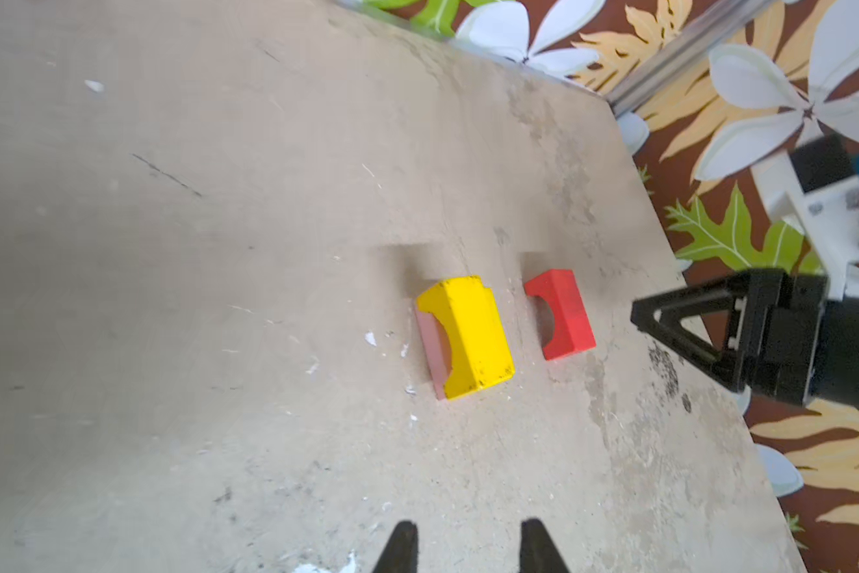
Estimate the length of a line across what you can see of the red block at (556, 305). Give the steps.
Actual size ≈ 6.0 cm
Edges: (547, 271), (571, 353)
Apparent size = sqrt((571 - 547)^2 + (353 - 271)^2) = 85 px
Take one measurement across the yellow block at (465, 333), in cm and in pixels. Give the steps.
Actual size ≈ 5.7 cm
Edges: (448, 279), (483, 388)
Apparent size = sqrt((483 - 448)^2 + (388 - 279)^2) = 114 px
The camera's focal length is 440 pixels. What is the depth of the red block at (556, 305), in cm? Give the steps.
Depth = focal length * actual size / apparent size = 440 * 6.0 / 85 = 31.1 cm
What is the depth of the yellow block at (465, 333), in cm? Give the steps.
Depth = focal length * actual size / apparent size = 440 * 5.7 / 114 = 22.0 cm
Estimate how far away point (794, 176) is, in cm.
25.9
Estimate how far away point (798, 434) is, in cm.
57.9
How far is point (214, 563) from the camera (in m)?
0.167
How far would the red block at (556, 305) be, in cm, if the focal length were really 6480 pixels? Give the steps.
Depth = focal length * actual size / apparent size = 6480 * 6.0 / 85 = 457.4 cm
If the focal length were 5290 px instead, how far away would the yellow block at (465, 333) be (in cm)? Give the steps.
Depth = focal length * actual size / apparent size = 5290 * 5.7 / 114 = 264.5 cm
